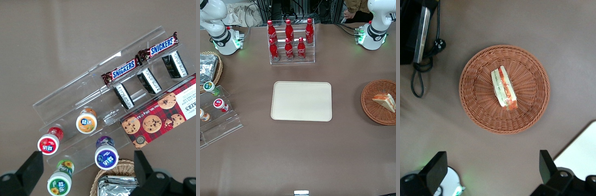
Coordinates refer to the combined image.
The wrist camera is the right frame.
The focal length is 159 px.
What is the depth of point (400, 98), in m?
0.595
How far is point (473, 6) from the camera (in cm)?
50.2
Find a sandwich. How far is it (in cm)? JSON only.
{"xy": [503, 87], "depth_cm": 47.0}
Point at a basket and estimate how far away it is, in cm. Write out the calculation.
Location: (476, 104)
Edges: (458, 89), (549, 89)
Apparent size = 549 − 458 = 91 px
True size ≈ 29.3 cm
Distance from the camera = focal length × true size ÷ apparent size = 159 × 29.3 ÷ 91 = 51.2 cm
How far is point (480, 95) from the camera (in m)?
0.558
